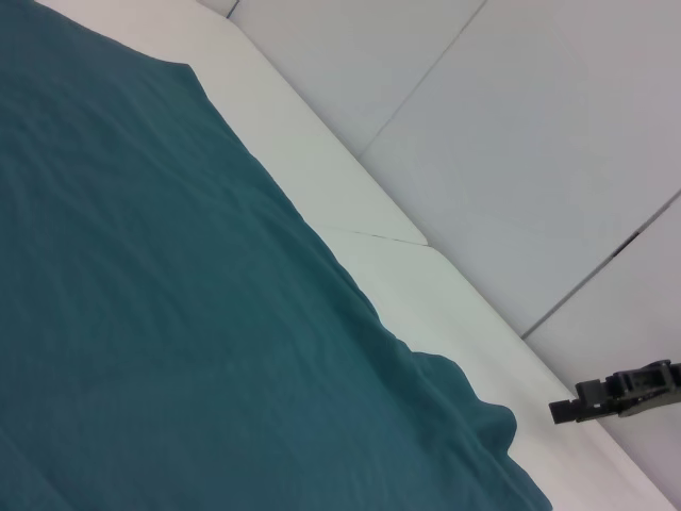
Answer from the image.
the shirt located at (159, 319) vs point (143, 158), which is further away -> Between the shirt located at (159, 319) and point (143, 158), the more distant from the lens is point (143, 158).
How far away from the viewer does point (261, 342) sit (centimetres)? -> Point (261, 342) sits 43.9 cm from the camera.
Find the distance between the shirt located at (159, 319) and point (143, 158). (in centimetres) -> The real-world distance between the shirt located at (159, 319) and point (143, 158) is approximately 19.2 cm.
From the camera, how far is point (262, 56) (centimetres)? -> The depth of point (262, 56) is 109.3 cm.
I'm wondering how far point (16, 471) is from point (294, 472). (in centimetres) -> As the crow flies, point (294, 472) to point (16, 471) is 15.3 cm.
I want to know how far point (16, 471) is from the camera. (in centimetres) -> Point (16, 471) appears at a camera distance of 25.5 cm.
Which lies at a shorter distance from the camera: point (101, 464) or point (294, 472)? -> Of point (101, 464) and point (294, 472), the camera is closer to point (101, 464).
